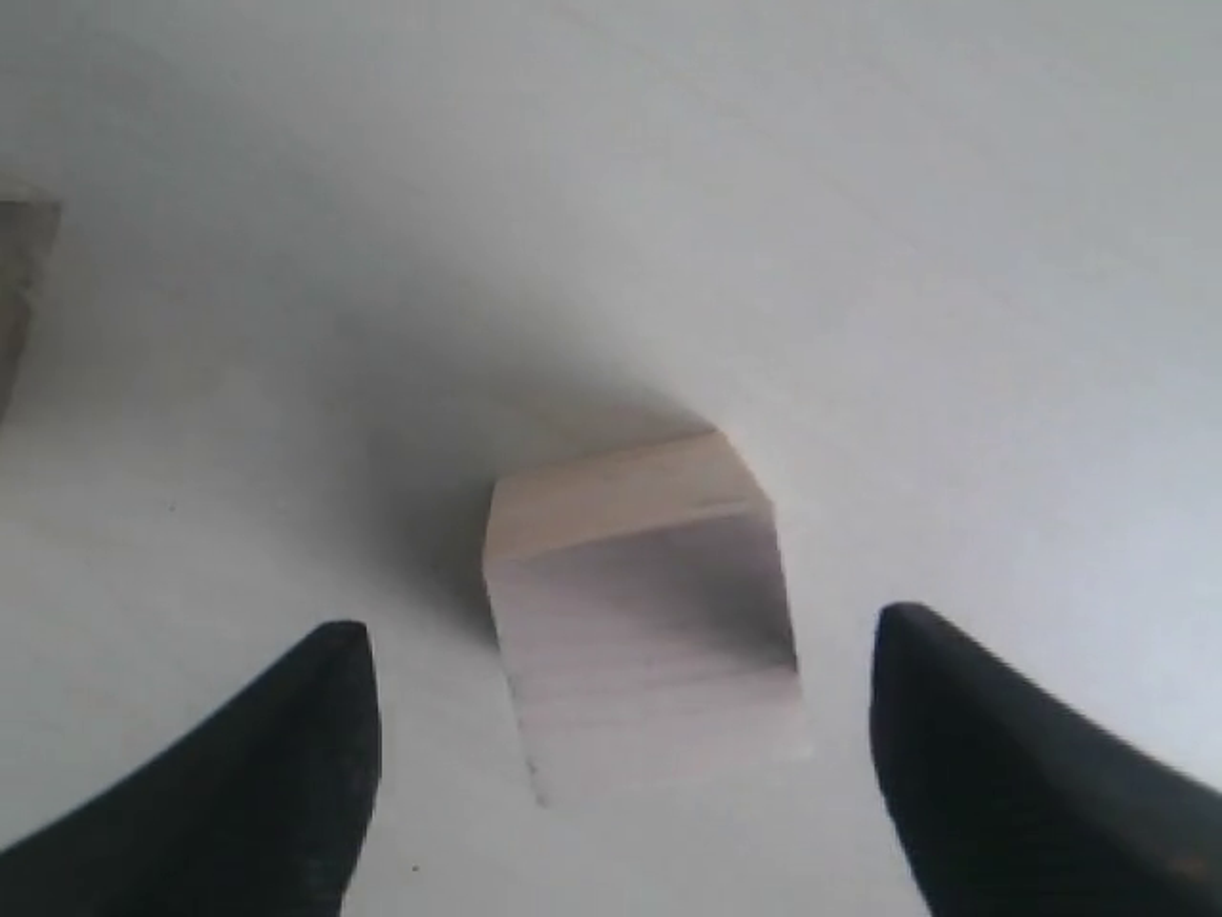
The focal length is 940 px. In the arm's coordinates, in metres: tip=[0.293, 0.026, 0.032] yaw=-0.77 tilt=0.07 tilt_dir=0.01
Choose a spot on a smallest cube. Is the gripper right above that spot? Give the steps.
Smallest cube: at (640, 619)
Where the gripper would land: (616, 654)
Offset right in the picture ≈ 0.004 m
Offset up in the picture ≈ 0.005 m
Picture right, in the arm's axes = (cos(yaw), sin(yaw)) = (cos(-0.77), sin(-0.77)) = (0.718, -0.696)
Picture up, in the arm's axes = (-sin(yaw), cos(yaw)) = (0.696, 0.718)
Move = offset right × picture right + offset up × picture up = 0.004 × (0.718, -0.696) + 0.005 × (0.696, 0.718) = (0.006, 0.001) m
New position = tip + move = (0.293, 0.026) + (0.006, 0.001) = (0.299, 0.027) m
Distance to move = √(0.006² + 0.001²) = 0.006 m
Lined up (within 0.02 m)? 0.006 < 0.02, so yes
